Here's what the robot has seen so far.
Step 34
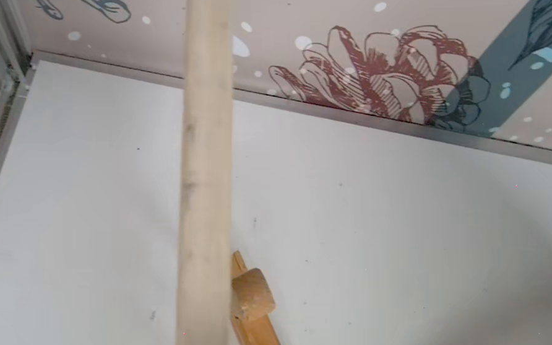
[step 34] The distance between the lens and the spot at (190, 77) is 0.08 m.
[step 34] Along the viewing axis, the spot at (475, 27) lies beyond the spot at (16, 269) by 0.12 m.
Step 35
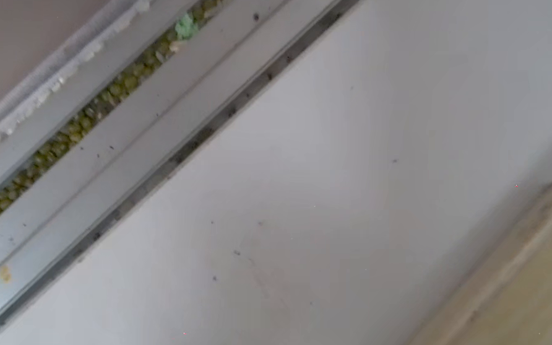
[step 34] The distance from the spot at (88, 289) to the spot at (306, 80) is 0.36 m.
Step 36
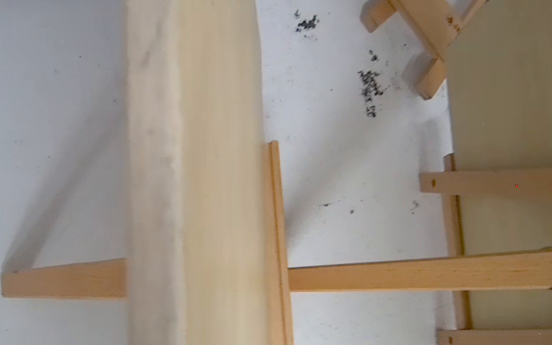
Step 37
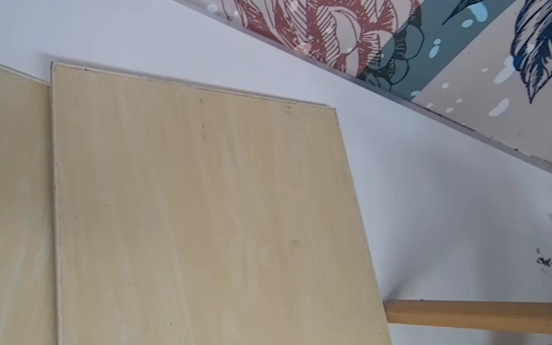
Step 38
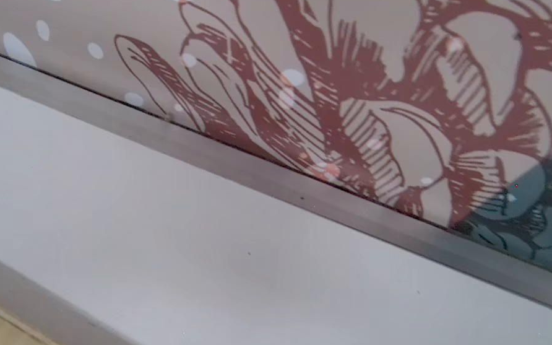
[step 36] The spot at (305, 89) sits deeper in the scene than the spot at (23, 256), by 0.14 m.
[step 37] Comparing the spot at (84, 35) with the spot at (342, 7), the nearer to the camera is the spot at (84, 35).
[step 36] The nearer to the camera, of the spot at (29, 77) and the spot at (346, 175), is the spot at (29, 77).
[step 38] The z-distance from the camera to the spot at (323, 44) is 0.21 m.
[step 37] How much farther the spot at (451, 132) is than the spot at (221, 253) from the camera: 0.26 m.
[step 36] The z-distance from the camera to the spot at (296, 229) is 0.42 m.
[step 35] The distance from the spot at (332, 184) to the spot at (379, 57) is 0.03 m.
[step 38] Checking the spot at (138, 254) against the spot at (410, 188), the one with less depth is the spot at (138, 254).
